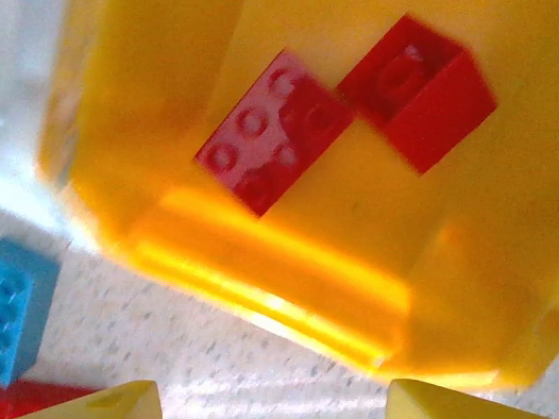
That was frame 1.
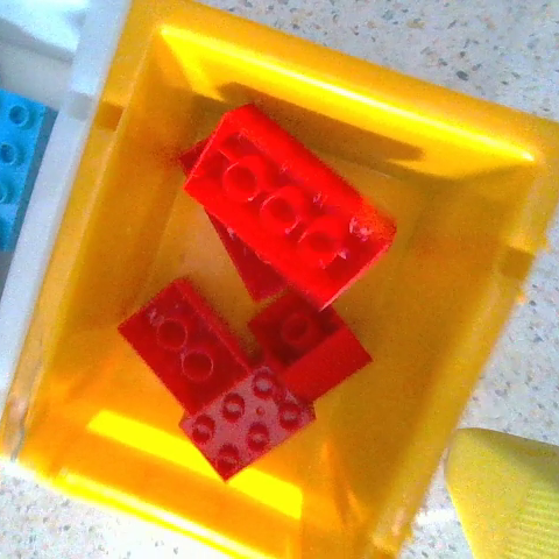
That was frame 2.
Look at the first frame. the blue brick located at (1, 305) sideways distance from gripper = Left 119mm
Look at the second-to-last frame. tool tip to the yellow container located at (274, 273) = 56mm
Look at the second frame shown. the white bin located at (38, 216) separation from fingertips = 81mm
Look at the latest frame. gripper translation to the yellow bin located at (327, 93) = Right 29mm, up 64mm, forward 61mm
